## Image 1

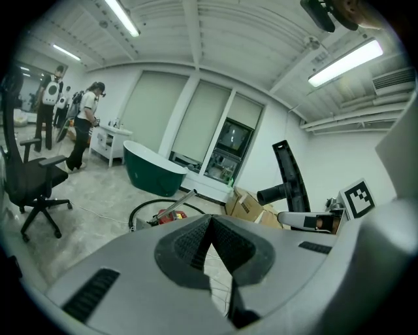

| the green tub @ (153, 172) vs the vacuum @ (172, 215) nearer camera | vacuum |
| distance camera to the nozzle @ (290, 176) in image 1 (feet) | 0.6 |
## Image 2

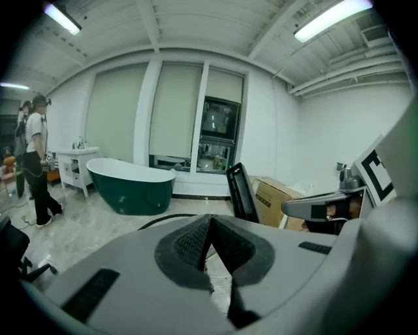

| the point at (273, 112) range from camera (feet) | 5.5 |
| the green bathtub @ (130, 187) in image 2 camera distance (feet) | 3.0 |
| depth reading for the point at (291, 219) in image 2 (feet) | 2.1 |
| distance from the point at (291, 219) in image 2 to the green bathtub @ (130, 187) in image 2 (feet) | 5.3 |
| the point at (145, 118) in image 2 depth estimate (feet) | 4.4 |
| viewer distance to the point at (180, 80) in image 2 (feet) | 4.7 |
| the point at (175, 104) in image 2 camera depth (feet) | 5.0 |
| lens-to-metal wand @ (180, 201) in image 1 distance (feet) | 1.7 |
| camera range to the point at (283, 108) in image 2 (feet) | 5.6 |
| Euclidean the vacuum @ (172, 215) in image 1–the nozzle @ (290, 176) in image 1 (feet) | 2.6 |
